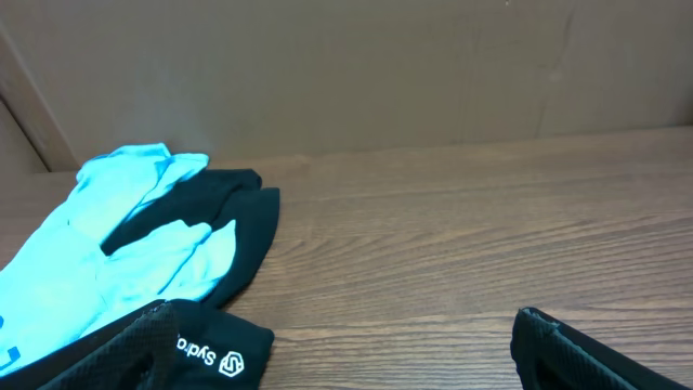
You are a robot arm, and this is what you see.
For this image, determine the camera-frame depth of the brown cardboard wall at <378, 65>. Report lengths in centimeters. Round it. 54 cm
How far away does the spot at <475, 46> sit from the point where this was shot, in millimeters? 529 mm
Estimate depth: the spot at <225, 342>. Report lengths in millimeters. 265 mm
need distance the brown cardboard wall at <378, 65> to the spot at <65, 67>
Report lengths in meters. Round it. 0.47 m
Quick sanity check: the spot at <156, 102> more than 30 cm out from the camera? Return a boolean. True
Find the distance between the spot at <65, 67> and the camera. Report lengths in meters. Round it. 0.52 m
